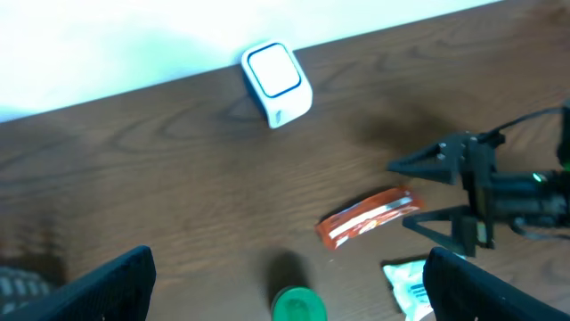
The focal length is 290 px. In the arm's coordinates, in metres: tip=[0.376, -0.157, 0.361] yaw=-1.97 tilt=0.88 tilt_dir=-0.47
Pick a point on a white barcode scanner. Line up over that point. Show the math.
White barcode scanner: at (270, 63)
Where the gripper would land: (263, 284)
Error right in the image ~ -0.006 m (measured parallel to the ground, though from here the point appears right of the landing spot)
Error up in the image ~ 0.337 m
Image right, in the arm's axes = (cos(yaw), sin(yaw)) = (cos(-1.97), sin(-1.97)) = (-0.389, -0.921)
Image up, in the arm's axes = (-sin(yaw), cos(yaw)) = (0.921, -0.389)
Move = error right * image right + error up * image up = -0.006 * (-0.389, -0.921) + 0.337 * (0.921, -0.389) = (0.313, -0.126) m
Goal = tip + move = (0.376, -0.157) + (0.313, -0.126) = (0.689, -0.283) m
Length of the move = sqrt(0.313**2 + (-0.126)**2) = 0.337 m
Lined up before moving (within 0.02 m)? 0.337 >= 0.02, so no
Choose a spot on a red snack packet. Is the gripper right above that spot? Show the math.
Red snack packet: at (393, 203)
Where the gripper would land: (263, 284)
Error right in the image ~ 0.205 m
Error up in the image ~ 0.122 m
Image right, in the arm's axes = (cos(yaw), sin(yaw)) = (cos(-1.97), sin(-1.97)) = (-0.389, -0.921)
Image up, in the arm's axes = (-sin(yaw), cos(yaw)) = (0.921, -0.389)
Move = error right * image right + error up * image up = 0.205 * (-0.389, -0.921) + 0.122 * (0.921, -0.389) = (0.033, -0.236) m
Goal = tip + move = (0.376, -0.157) + (0.033, -0.236) = (0.409, -0.393) m
Length of the move = sqrt(0.033**2 + (-0.236)**2) = 0.238 m
Lined up (within 0.02 m)? 0.238 >= 0.02, so no
